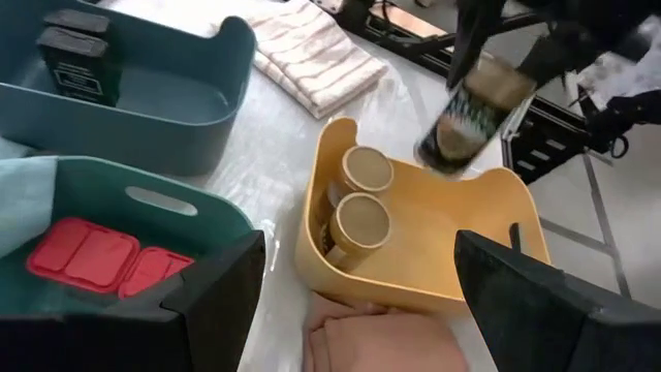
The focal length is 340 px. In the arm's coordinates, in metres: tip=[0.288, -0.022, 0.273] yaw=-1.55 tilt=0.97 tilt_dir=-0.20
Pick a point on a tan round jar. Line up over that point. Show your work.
Tan round jar: pixel (475, 114)
Spot straight below the gripper: (256, 357)
Gap right in the picture ≈ 0.139 m
Gap up in the picture ≈ 0.168 m
Picture right, in the arm's axes = (cos(yaw), sin(yaw)) = (cos(-1.55), sin(-1.55)) = (0.021, -1.000)
Picture up, in the arm's axes = (-sin(yaw), cos(yaw)) = (1.000, 0.021)
Move = gap right · picture right + gap up · picture up = 0.139 · (0.021, -1.000) + 0.168 · (1.000, 0.021) = (0.171, -0.135) m
Target = tip + move = (0.288, -0.022) + (0.171, -0.135) = (0.459, -0.157) m
Length of the move = √(0.171² + (-0.135)²) = 0.218 m
Lined up before moving (within 0.02 m)? 0.218 ≥ 0.02, so no
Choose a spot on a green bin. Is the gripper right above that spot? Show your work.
Green bin: pixel (155, 196)
Spot straight below the gripper: (256, 357)
Gap right in the picture ≈ -0.114 m
Gap up in the picture ≈ 0.112 m
Picture right, in the arm's axes = (cos(yaw), sin(yaw)) = (cos(-1.55), sin(-1.55)) = (0.021, -1.000)
Picture up, in the arm's axes = (-sin(yaw), cos(yaw)) = (1.000, 0.021)
Move = gap right · picture right + gap up · picture up = -0.114 · (0.021, -1.000) + 0.112 · (1.000, 0.021) = (0.110, 0.116) m
Target = tip + move = (0.288, -0.022) + (0.110, 0.116) = (0.398, 0.094) m
Length of the move = √(0.110² + 0.116²) = 0.160 m
Lined up (within 0.02 m)? 0.160 ≥ 0.02, so no
